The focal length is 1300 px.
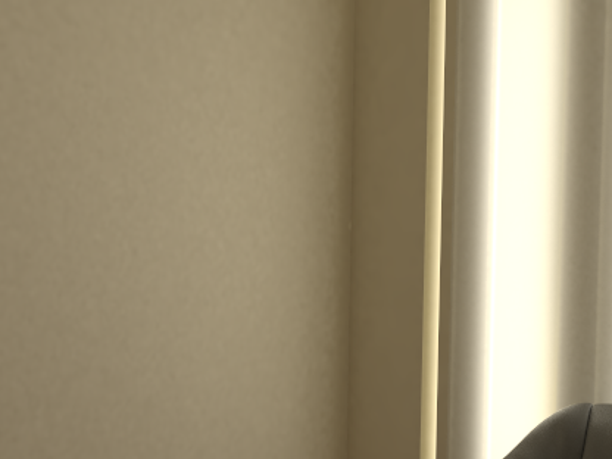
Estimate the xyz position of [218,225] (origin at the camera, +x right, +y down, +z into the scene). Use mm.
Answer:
(-288, -12, 4291)

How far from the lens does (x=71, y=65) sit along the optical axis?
12.7 feet

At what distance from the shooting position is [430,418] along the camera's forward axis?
4572mm

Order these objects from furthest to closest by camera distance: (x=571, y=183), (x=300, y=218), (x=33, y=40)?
(x=300, y=218) > (x=571, y=183) > (x=33, y=40)

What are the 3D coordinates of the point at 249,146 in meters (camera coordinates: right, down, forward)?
(-0.19, -0.28, 4.37)

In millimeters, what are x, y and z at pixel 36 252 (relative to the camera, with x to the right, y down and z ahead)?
(-785, 67, 3800)

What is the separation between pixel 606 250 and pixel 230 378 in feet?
4.30

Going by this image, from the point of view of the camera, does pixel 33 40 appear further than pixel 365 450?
No

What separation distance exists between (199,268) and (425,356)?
0.88 m

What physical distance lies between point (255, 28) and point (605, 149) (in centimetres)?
123

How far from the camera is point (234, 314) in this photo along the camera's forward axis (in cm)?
436

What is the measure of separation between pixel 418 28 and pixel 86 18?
1206mm

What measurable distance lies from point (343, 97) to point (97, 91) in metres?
1.07

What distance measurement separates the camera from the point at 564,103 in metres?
4.06

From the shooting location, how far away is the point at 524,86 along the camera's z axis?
4.17m

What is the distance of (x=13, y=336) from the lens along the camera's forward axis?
3.76 m

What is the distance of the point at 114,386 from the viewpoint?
4022 mm

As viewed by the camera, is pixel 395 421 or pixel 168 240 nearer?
pixel 168 240

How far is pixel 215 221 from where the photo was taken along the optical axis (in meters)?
4.28

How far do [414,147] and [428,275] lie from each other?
0.45 m

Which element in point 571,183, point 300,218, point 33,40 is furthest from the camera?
point 300,218

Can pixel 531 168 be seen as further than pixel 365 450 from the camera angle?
No

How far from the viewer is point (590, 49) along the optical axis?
157 inches
